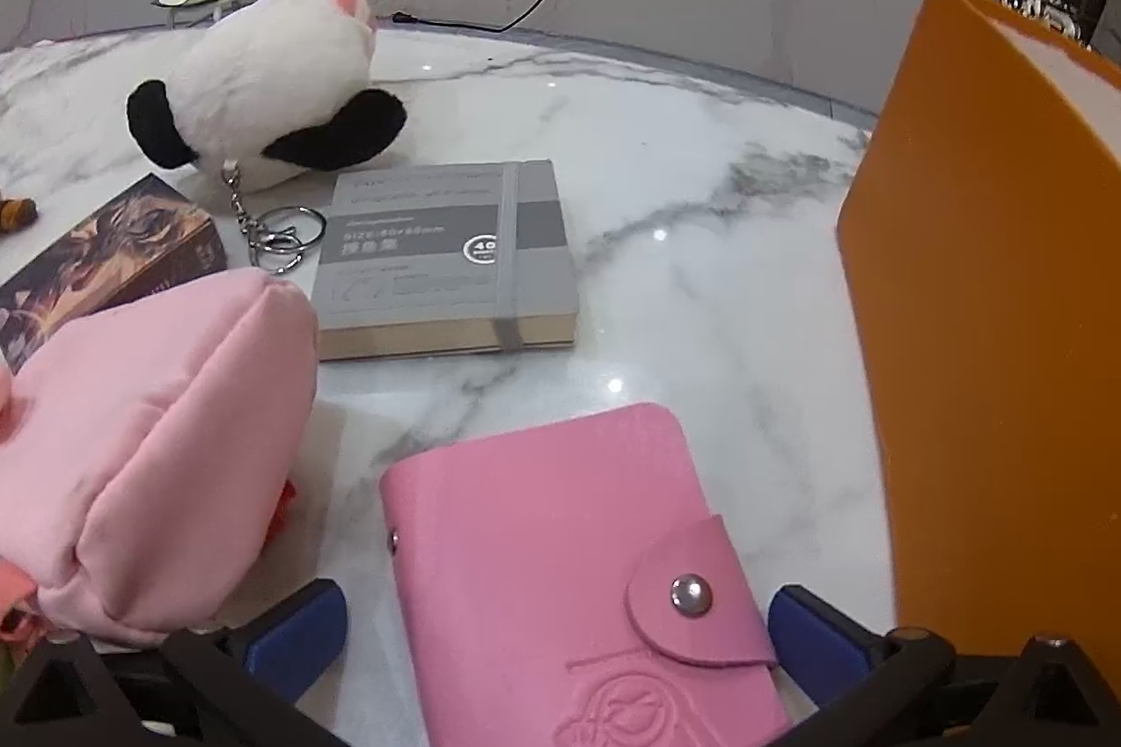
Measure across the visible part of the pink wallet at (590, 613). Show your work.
Real span ≈ 7.4 cm
Edges: (411, 652), (745, 580)
Span in the image = √((745 − 411)² + (652 − 580)²) = 342 px
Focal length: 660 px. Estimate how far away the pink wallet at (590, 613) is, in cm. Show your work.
Distance = focal length × real span ÷ span in the image = 660 × 7.4 ÷ 342 = 14.3 cm
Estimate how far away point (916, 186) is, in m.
0.174
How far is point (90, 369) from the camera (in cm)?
12.2
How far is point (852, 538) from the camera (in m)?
0.171
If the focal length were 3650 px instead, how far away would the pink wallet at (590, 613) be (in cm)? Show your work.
Distance = focal length × real span ÷ span in the image = 3650 × 7.4 ÷ 342 = 79.0 cm
